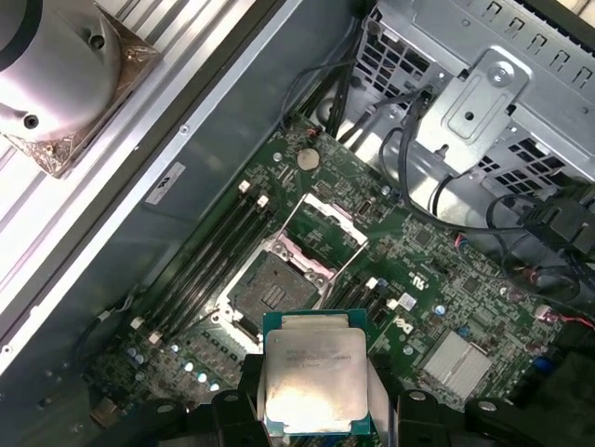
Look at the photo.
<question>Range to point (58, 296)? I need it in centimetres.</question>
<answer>Roughly 17.9 centimetres.</answer>
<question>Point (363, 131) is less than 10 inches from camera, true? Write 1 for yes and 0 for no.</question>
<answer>0</answer>
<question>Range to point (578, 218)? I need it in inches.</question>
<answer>9.8 inches from the camera.</answer>
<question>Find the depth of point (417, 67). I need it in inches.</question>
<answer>The depth is 10.7 inches.</answer>
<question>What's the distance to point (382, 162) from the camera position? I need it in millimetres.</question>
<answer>Around 282 millimetres.</answer>
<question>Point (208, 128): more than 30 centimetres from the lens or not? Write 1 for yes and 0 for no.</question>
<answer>0</answer>
